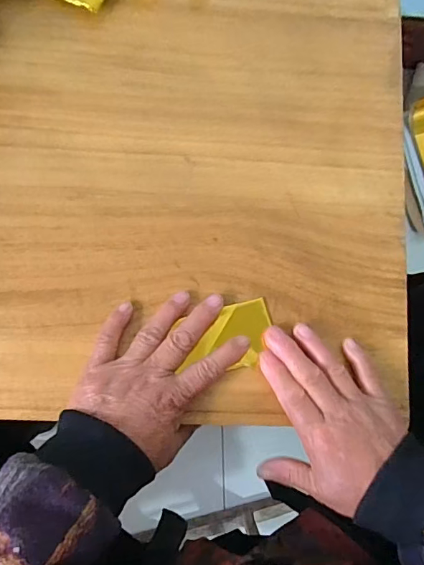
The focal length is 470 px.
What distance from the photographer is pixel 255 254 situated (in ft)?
1.273

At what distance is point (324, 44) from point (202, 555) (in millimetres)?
446

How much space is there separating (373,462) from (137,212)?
0.260 metres

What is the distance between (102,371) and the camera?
33.4 centimetres

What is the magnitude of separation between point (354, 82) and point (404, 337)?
0.738 ft

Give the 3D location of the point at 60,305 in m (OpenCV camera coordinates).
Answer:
(-0.117, 0.020, 0.365)

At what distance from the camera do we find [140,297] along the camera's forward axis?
373 mm

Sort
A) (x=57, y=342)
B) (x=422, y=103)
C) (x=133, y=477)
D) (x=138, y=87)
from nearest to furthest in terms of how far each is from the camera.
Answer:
(x=133, y=477), (x=57, y=342), (x=138, y=87), (x=422, y=103)

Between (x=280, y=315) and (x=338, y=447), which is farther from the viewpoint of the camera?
(x=280, y=315)

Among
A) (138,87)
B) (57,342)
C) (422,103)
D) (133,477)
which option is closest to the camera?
(133,477)

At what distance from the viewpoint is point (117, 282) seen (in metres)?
0.375

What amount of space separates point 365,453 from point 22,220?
31.3 cm

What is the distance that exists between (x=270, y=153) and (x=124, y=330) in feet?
0.624

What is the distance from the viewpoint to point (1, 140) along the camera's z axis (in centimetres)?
39.7

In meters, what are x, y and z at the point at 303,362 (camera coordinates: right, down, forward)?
(0.069, 0.062, 0.351)

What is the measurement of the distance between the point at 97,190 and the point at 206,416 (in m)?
0.201

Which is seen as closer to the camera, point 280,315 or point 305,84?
point 280,315

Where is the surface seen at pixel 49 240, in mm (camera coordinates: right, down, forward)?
(-127, -30, 379)

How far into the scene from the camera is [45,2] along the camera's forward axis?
1.396ft

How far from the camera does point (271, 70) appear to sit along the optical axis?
0.433 m

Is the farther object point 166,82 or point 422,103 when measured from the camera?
point 422,103

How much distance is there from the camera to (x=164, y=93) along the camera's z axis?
1.360 feet

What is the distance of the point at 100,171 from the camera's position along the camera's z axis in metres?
0.398
